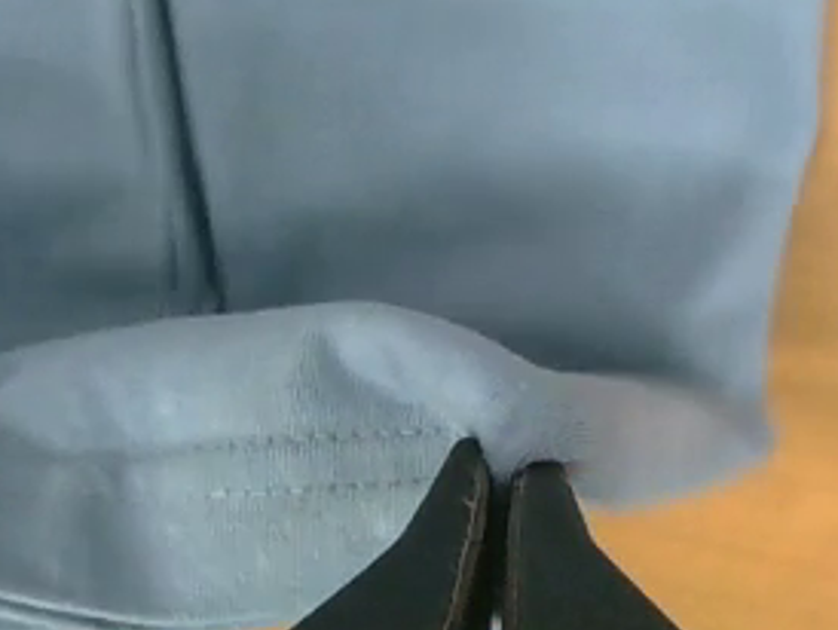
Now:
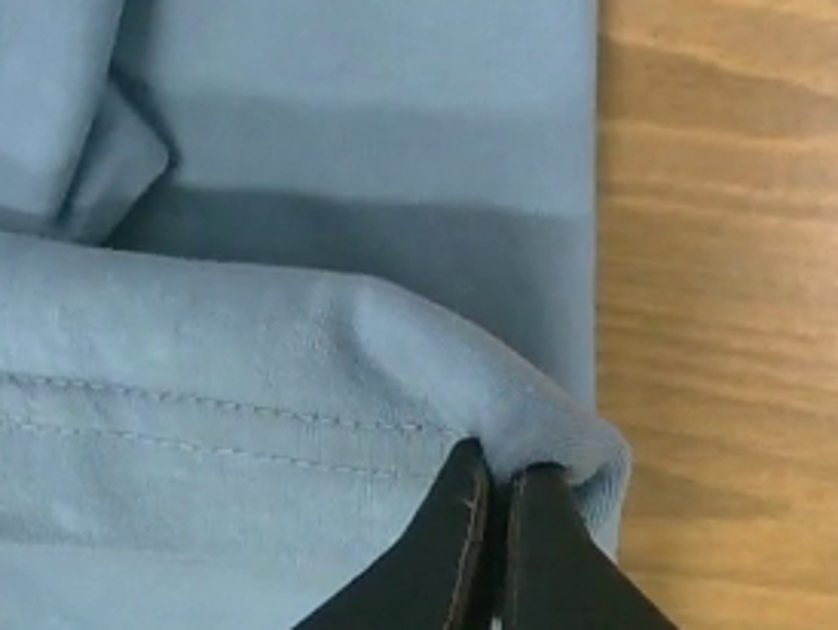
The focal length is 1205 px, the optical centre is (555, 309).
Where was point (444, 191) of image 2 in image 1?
out of view
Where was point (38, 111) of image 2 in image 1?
out of view
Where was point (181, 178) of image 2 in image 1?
out of view
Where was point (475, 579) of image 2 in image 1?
on the gripper
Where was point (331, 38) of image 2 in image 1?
out of view
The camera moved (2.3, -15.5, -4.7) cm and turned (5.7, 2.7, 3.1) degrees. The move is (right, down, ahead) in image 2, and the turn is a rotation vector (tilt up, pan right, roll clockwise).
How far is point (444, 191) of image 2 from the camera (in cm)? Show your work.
Match in image 1: out of view, so can't triangulate
Depth by eye ≈ 18.9 cm
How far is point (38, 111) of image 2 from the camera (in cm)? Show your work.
Match in image 1: out of view, so can't triangulate
Depth by eye ≈ 17.3 cm
